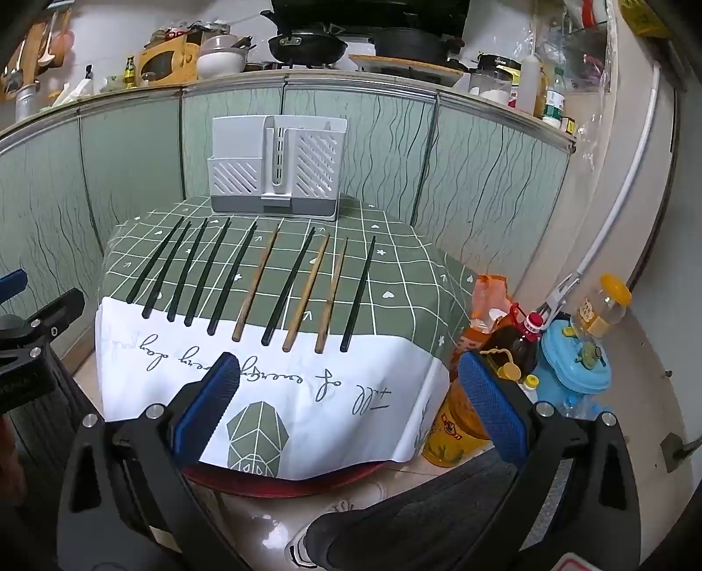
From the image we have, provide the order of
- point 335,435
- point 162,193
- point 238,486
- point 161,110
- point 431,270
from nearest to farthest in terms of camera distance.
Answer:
point 335,435, point 238,486, point 431,270, point 161,110, point 162,193

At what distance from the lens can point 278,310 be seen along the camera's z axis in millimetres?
287

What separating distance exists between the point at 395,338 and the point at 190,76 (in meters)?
1.33

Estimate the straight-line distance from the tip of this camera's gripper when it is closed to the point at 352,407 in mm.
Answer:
112

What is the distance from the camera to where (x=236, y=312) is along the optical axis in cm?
27.4

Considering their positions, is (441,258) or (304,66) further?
(304,66)

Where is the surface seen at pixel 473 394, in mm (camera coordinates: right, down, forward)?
(51, 47, 95)

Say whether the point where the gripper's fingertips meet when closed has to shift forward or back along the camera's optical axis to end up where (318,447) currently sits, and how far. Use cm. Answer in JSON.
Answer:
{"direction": "forward", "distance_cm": 5.7}

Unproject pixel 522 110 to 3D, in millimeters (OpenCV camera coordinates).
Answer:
(533, -518, 571)

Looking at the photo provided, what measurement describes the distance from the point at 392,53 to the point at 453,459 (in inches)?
48.13

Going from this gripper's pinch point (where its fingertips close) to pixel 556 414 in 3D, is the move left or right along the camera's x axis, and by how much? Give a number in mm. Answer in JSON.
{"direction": "right", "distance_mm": 66}

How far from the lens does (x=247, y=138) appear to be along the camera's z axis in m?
0.40

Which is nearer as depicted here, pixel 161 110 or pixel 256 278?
pixel 256 278

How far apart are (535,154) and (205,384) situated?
86.1 centimetres

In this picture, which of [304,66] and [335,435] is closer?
[335,435]

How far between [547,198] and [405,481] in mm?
866

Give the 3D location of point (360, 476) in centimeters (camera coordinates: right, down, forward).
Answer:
(1.5, 23.9, 26.7)

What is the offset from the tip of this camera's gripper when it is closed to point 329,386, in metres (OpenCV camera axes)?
(-0.017, 0.054, 0.089)

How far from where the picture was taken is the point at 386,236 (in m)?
0.47

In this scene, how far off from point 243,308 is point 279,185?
0.26 metres

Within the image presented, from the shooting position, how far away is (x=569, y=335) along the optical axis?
572 mm

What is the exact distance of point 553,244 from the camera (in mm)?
638

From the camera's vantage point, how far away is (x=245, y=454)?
0.510 ft

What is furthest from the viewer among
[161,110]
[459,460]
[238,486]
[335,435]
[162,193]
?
[162,193]

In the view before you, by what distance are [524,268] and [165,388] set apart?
967 millimetres

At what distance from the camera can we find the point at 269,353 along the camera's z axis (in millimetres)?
239

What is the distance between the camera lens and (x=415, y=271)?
380 mm
